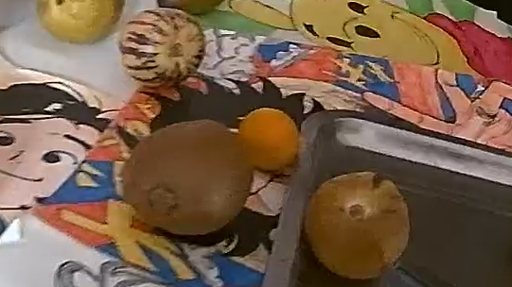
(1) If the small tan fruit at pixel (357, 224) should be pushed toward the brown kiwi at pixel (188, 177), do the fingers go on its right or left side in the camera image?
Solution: right
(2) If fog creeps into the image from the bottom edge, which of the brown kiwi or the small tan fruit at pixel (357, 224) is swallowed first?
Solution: the small tan fruit
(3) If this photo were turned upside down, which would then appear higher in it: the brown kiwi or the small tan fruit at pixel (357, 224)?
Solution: the small tan fruit
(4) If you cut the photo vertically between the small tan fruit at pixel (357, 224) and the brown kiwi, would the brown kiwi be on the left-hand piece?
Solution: yes
